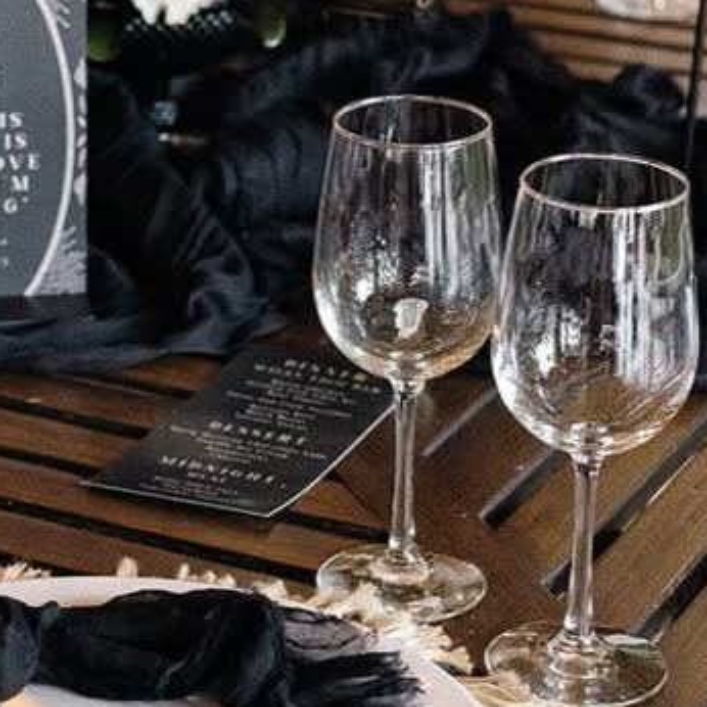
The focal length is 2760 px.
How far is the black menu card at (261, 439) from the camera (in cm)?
133.9
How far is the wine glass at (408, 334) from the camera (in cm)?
115.3
